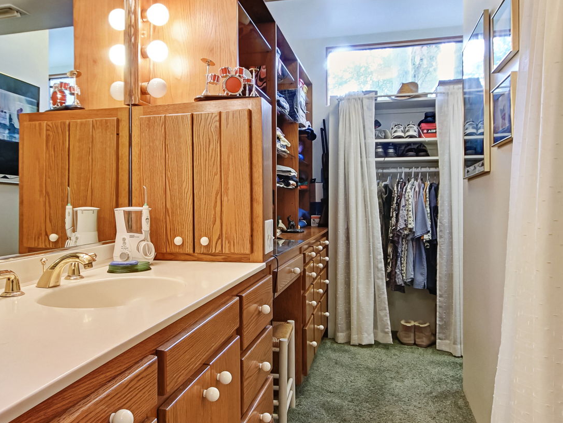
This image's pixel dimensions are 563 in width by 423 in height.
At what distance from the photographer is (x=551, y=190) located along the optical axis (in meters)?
1.40

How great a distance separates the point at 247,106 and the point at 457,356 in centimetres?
267

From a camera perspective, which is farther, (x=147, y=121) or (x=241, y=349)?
(x=147, y=121)

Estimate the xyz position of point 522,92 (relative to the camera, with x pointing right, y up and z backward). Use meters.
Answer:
(0.82, 0.41, -1.56)

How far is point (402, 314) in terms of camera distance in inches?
155

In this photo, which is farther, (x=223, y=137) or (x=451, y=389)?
(x=451, y=389)

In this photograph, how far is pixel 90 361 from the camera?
66cm

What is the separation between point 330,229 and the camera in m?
3.78

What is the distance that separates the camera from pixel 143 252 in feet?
5.71

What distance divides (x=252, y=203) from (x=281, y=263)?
369 millimetres

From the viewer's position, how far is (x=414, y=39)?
4.06 meters

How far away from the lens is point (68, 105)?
162 cm

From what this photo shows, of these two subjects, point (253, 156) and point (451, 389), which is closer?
point (253, 156)

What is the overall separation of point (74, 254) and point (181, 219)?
0.54m

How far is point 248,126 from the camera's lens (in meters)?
1.83

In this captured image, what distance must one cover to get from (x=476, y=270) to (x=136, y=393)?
6.66 ft

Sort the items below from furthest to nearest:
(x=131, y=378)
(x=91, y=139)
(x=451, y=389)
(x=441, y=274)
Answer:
(x=441, y=274) > (x=451, y=389) > (x=91, y=139) > (x=131, y=378)

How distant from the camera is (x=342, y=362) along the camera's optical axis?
325 cm

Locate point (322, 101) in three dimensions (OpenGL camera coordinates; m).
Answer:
(0.37, 1.07, -4.19)

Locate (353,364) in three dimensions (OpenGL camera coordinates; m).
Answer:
(0.49, -1.08, -3.22)

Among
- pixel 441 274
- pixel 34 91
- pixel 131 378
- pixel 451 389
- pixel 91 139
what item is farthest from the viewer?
pixel 441 274

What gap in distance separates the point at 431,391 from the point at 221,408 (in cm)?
194

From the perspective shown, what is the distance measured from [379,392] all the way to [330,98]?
262 centimetres
